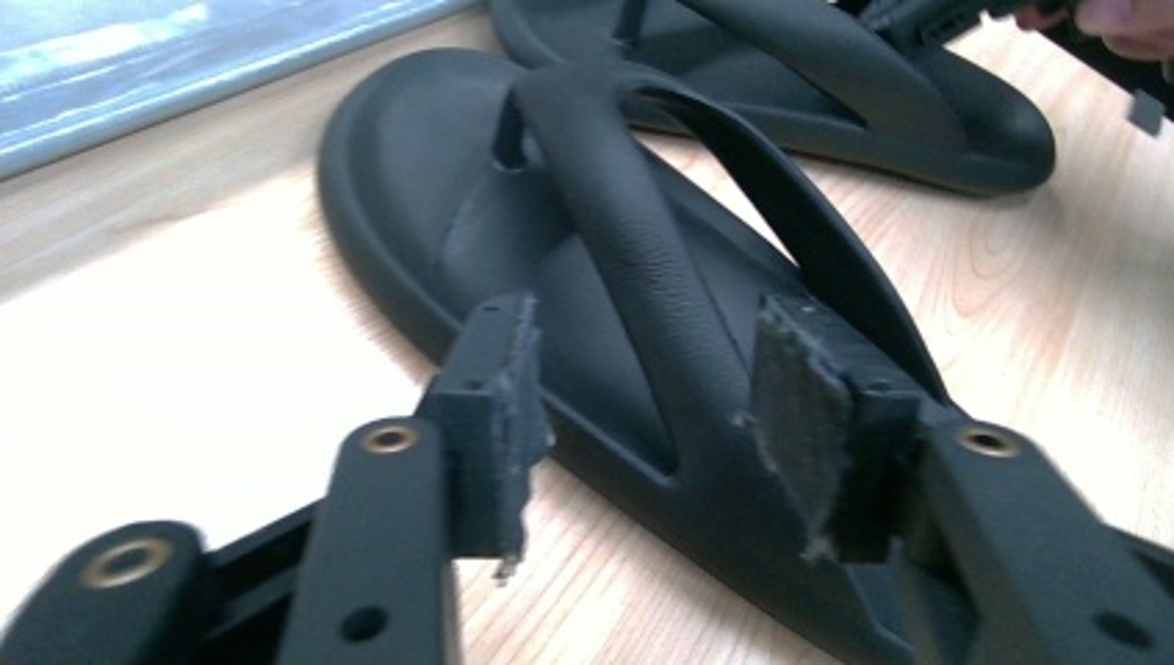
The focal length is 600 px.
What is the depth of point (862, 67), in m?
0.260
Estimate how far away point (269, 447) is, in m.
0.159
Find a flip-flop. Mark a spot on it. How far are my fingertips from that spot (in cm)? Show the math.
Where the fingertips would meet: pixel (640, 343), depth ≈ 11.2 cm
Flip-flop: pixel (494, 187), depth ≈ 20.2 cm
Forward = object depth − fingertip depth = 20.2 − 11.2 = 9.0 cm
Right of the fingertips ≈ -4.1 cm
Down from the fingertips ≈ -5.1 cm
Straight-line distance = √(forward² + right² + down²) = √(9.0² + (-4.1)² + (-5.1)²) = 11.1 cm
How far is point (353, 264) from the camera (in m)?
0.180
